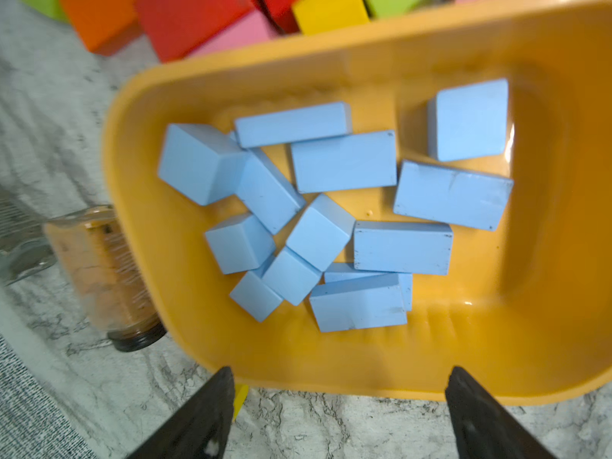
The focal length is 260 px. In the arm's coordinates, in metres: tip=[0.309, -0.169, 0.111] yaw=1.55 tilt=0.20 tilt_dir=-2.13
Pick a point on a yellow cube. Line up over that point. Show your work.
Yellow cube: pixel (318, 15)
Going straight down, the gripper lands at: (357, 268)
Offset right in the picture: about -0.020 m
Offset up in the picture: about 0.126 m
Picture right, in the arm's axes = (cos(yaw), sin(yaw)) = (cos(1.55), sin(1.55)) = (0.021, 1.000)
Picture up, in the arm's axes = (-sin(yaw), cos(yaw)) = (-1.000, 0.021)
Move = offset right * picture right + offset up * picture up = -0.020 * (0.021, 1.000) + 0.126 * (-1.000, 0.021) = (-0.126, -0.017) m
Target = tip + move = (0.309, -0.169) + (-0.126, -0.017) = (0.183, -0.186) m
Distance to move = sqrt((-0.126)^2 + (-0.017)^2) = 0.127 m
Lined up to begin with (within 0.02 m)? 0.127 >= 0.02, so no
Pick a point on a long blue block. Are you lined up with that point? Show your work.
Long blue block: pixel (393, 246)
Going straight down, the gripper lands at: (357, 268)
Offset right in the picture: about 0.022 m
Offset up in the picture: about 0.016 m
Picture right, in the arm's axes = (cos(yaw), sin(yaw)) = (cos(1.55), sin(1.55)) = (0.021, 1.000)
Picture up, in the arm's axes = (-sin(yaw), cos(yaw)) = (-1.000, 0.021)
Move = offset right * picture right + offset up * picture up = 0.022 * (0.021, 1.000) + 0.016 * (-1.000, 0.021) = (-0.016, 0.022) m
Target = tip + move = (0.309, -0.169) + (-0.016, 0.022) = (0.293, -0.147) m
Distance to move = sqrt((-0.016)^2 + 0.022^2) = 0.027 m
Lined up (within 0.02 m)? 0.027 >= 0.02, so no
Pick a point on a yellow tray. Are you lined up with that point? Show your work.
Yellow tray: pixel (546, 310)
Going straight down, the gripper lands at: (357, 268)
Offset right in the picture: about 0.115 m
Offset up in the picture: about -0.015 m
Picture right, in the arm's axes = (cos(yaw), sin(yaw)) = (cos(1.55), sin(1.55)) = (0.021, 1.000)
Picture up, in the arm's axes = (-sin(yaw), cos(yaw)) = (-1.000, 0.021)
Move = offset right * picture right + offset up * picture up = 0.115 * (0.021, 1.000) + (-0.015) * (-1.000, 0.021) = (0.017, 0.115) m
Target = tip + move = (0.309, -0.169) + (0.017, 0.115) = (0.326, -0.054) m
Distance to move = sqrt(0.017^2 + 0.115^2) = 0.116 m
Lined up (within 0.02 m)? 0.116 >= 0.02, so no
